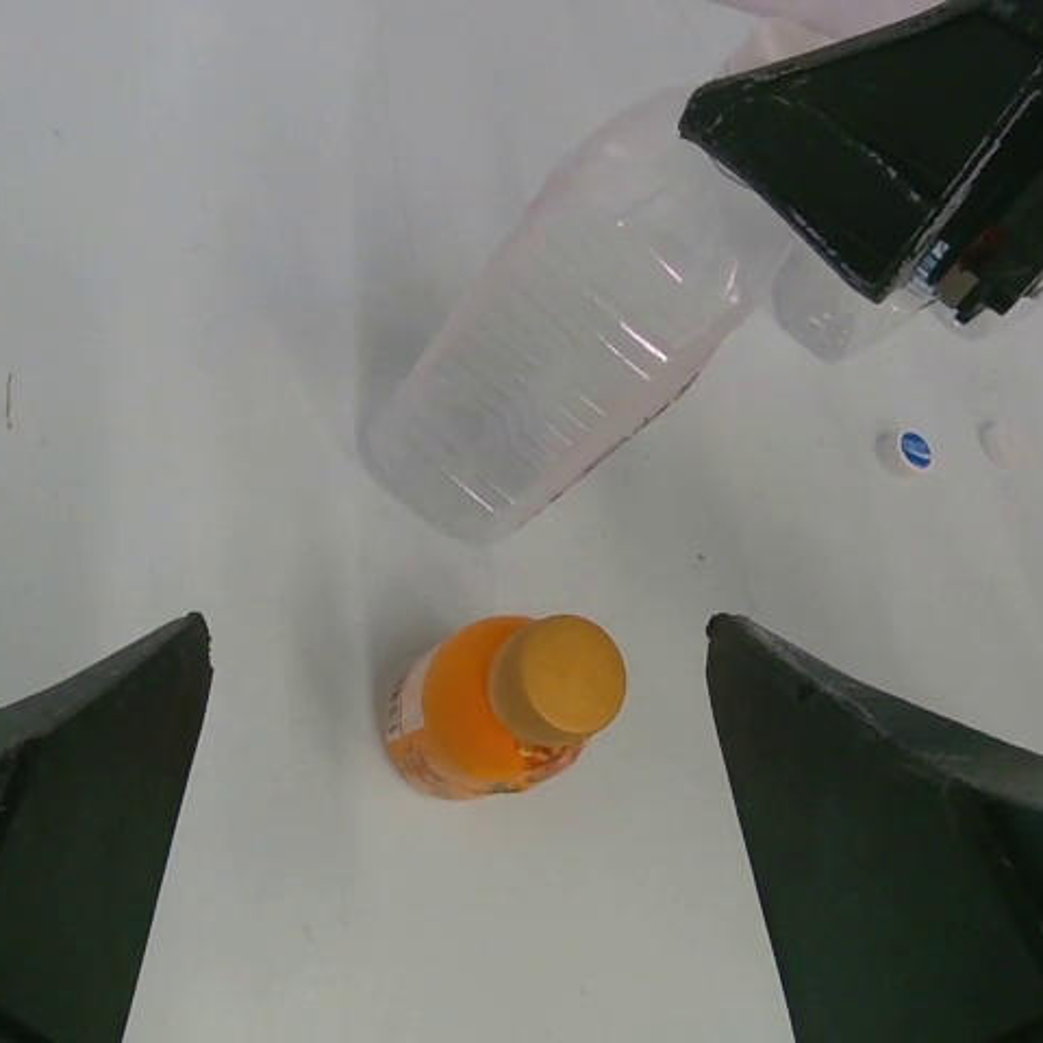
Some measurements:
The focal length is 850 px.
If the small orange bottle were picked up and set down at the white cap seen at column 905, row 450, it would have traveled across the image to the right.
Along the image's vertical axis, the white cap seen at column 905, row 450 is displaced from the small orange bottle in this direction: up.
Compared with the white cap seen at column 905, row 450, the small orange bottle is, in distance from the camera, closer.
